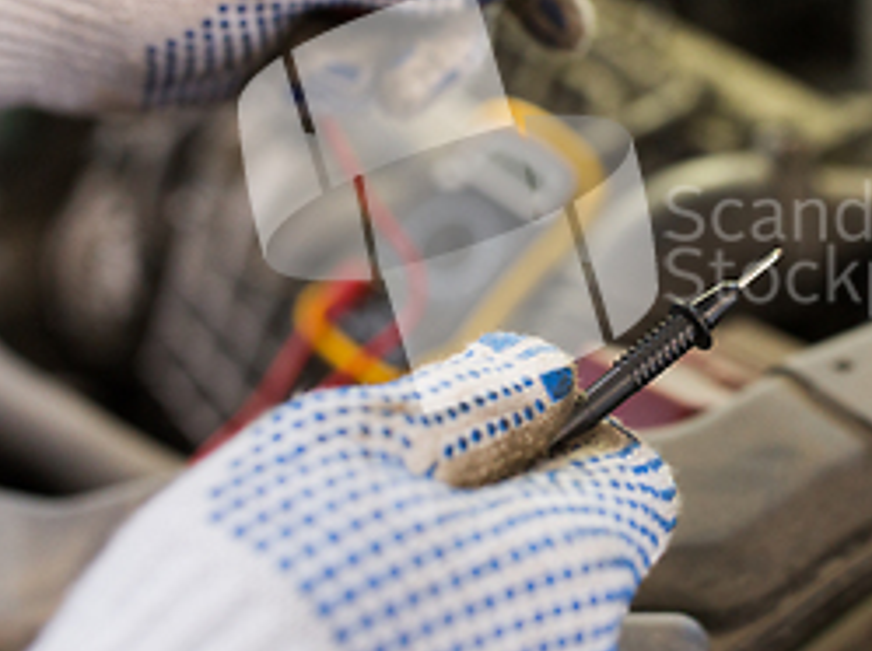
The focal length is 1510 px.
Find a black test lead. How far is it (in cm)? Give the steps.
Position in the image: (660, 348)
Edges: (555, 442), (779, 250)
Size in the image = sqrt((779 - 555)**2 + (442 - 250)**2) = 295 px
True size ~ 7.1 cm
Depth = focal length * true size / size in the image = 1510 * 7.1 / 295 = 36.3 cm
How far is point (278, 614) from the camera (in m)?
0.289
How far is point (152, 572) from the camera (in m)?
0.296
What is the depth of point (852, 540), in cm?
44.7
